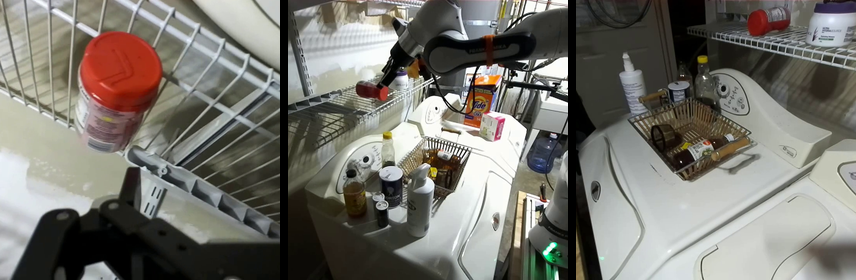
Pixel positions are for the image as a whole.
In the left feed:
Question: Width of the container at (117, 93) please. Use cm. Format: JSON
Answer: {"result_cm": 6.4}

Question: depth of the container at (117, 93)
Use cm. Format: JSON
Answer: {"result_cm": 21.9}

